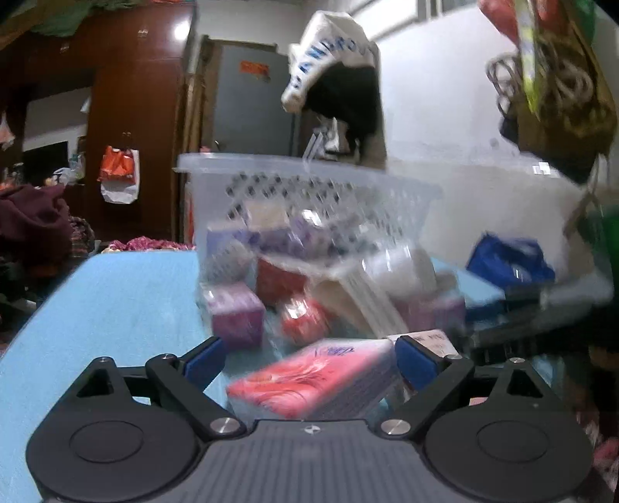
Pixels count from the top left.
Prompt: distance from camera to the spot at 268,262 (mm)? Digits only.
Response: 247

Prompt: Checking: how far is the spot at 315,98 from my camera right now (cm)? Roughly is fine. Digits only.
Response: 111

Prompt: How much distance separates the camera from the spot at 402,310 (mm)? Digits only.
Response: 199

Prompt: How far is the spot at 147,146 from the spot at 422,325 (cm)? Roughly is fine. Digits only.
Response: 234

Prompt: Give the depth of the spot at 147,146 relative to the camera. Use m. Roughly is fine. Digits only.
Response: 1.82

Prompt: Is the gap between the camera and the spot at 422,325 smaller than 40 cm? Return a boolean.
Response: True

